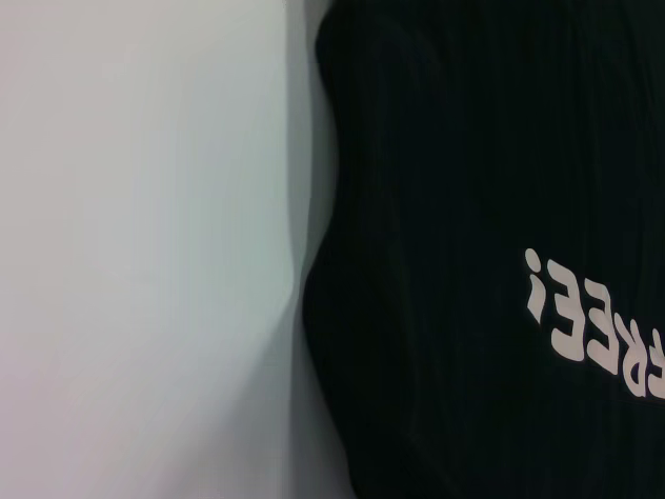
Query: How far do you reckon the shirt at (469, 154) is from the point at (405, 38) in cm? Round it. Leave out the unit.
Result: 7
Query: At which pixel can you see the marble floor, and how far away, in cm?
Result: Not in the image.
